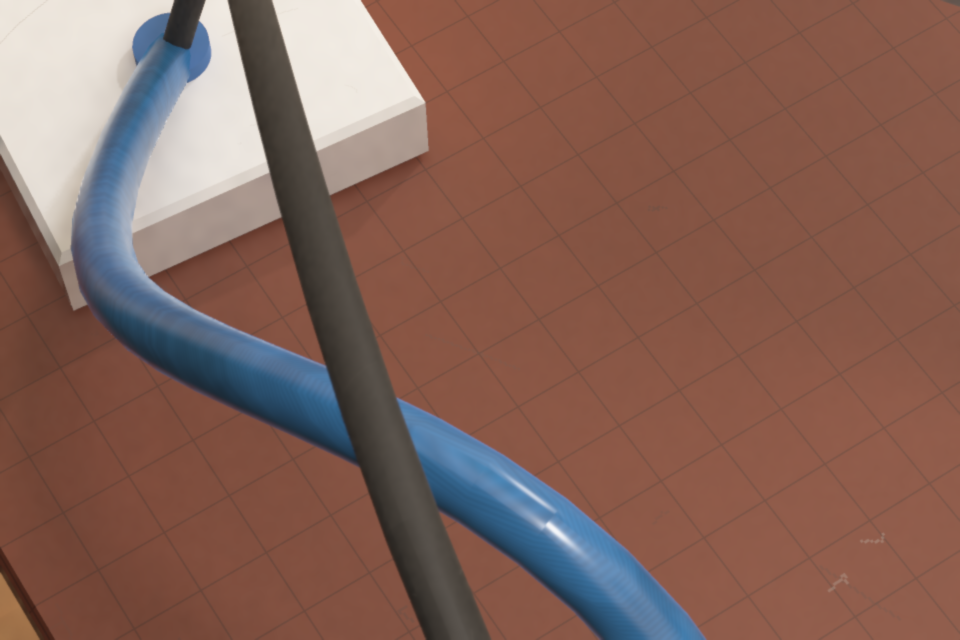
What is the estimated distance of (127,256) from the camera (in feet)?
1.563

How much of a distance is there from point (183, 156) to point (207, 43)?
0.032m

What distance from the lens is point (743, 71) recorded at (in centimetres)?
64.0

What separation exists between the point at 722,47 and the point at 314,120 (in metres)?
0.117

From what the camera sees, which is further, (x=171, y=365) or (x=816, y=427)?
(x=816, y=427)

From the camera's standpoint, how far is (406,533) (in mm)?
294

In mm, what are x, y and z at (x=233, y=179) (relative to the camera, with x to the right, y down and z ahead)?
(-61, -35, 595)

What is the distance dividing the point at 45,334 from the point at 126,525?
0.192ft

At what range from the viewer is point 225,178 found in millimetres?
595

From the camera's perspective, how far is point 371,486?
0.300 meters

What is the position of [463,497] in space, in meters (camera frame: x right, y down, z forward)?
(-0.003, 0.028, 0.377)

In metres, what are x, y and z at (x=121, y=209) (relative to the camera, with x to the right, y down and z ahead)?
(-0.077, -0.024, 0.514)

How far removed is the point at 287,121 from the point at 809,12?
32.5 cm

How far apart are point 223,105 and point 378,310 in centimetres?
6.5

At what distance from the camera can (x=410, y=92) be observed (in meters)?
0.607

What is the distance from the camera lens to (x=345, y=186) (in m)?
0.621

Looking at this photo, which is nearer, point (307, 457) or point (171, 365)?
point (171, 365)

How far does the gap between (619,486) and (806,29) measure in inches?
5.78

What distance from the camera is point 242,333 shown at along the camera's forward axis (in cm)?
41.5

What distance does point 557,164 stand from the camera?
626 mm

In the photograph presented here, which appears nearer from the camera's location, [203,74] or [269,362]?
[269,362]
